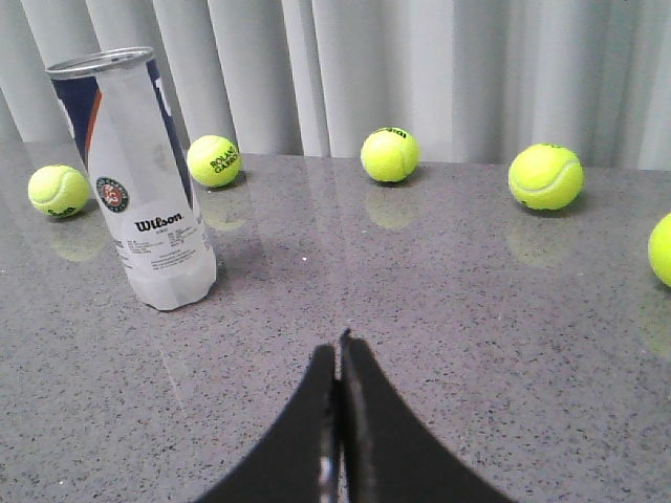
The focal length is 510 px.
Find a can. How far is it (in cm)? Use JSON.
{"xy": [110, 93], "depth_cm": 34.1}
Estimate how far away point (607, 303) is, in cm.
39.3
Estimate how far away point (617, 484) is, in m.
0.27
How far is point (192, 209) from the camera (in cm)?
41.6
